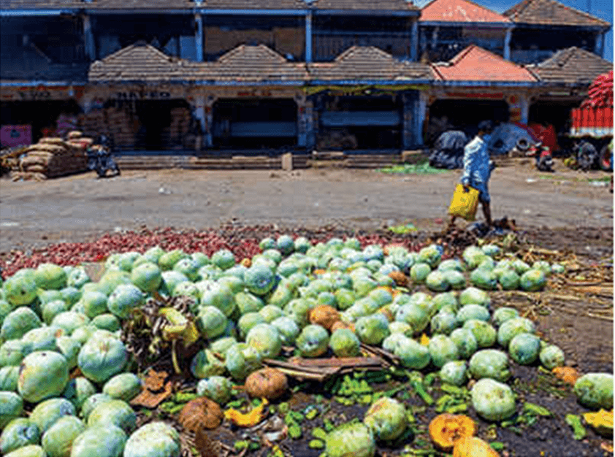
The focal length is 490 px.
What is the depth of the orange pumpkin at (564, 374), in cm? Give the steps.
Endpoints: (553, 368), (576, 380)
True span ≈ 16.4 cm
Span in the image = √((576 - 553)² + (380 - 368)²) = 26 px
Distance = focal length · true span / span in the image = 490 · 16.4 / 26 = 309.1 cm
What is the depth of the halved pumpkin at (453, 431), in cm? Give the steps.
Endpoints: (428, 429), (476, 429)
True span ≈ 24.2 cm
Span in the image = 476 - 428 = 48 px
Distance = focal length · true span / span in the image = 490 · 24.2 / 48 = 247.0 cm
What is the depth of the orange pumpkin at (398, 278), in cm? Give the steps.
Endpoints: (392, 271), (406, 286)
True span ≈ 19.6 cm
Span in the image = √((406 - 392)² + (286 - 271)²) = 21 px
Distance = focal length · true span / span in the image = 490 · 19.6 / 21 = 457.3 cm
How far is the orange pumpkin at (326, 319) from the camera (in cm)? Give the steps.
Endpoints: (311, 310), (338, 320)
True span ≈ 20.5 cm
Span in the image = √((338 - 311)² + (320 - 310)²) = 29 px
Distance = focal length · true span / span in the image = 490 · 20.5 / 29 = 346.4 cm
